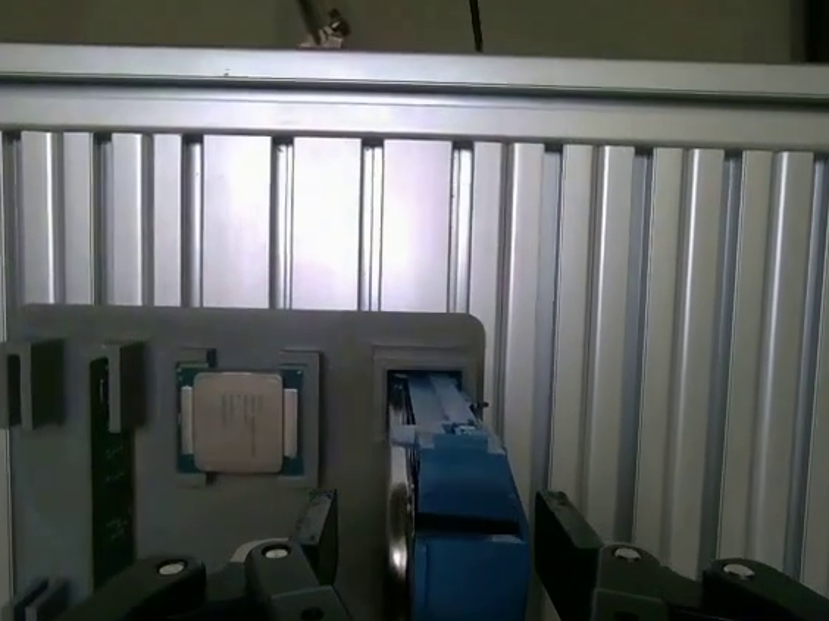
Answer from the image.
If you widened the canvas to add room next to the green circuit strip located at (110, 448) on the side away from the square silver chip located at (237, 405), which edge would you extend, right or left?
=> left
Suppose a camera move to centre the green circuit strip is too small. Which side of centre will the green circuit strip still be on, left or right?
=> left
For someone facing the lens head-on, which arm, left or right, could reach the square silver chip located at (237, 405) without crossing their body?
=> right
